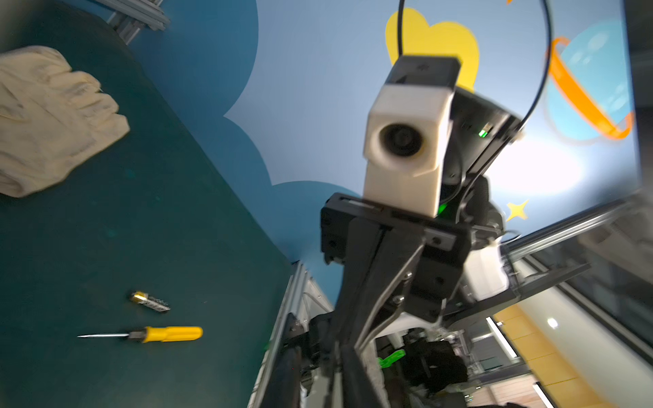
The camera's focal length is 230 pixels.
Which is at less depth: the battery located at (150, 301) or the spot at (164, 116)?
battery located at (150, 301)
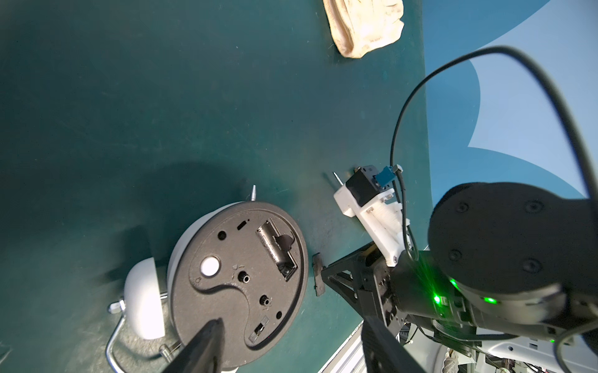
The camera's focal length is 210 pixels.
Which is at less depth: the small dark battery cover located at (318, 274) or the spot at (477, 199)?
spot at (477, 199)
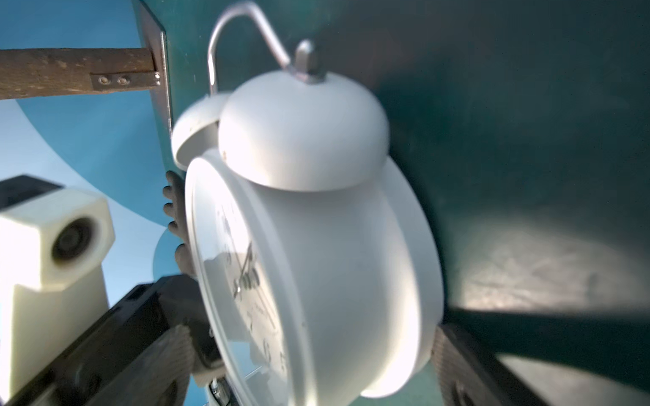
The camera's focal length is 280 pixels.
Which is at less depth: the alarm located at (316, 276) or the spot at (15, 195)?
alarm located at (316, 276)
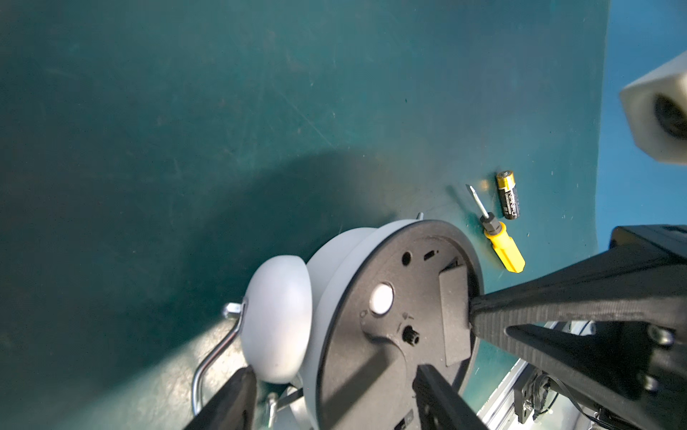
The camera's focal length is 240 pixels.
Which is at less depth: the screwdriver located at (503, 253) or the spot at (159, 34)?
spot at (159, 34)
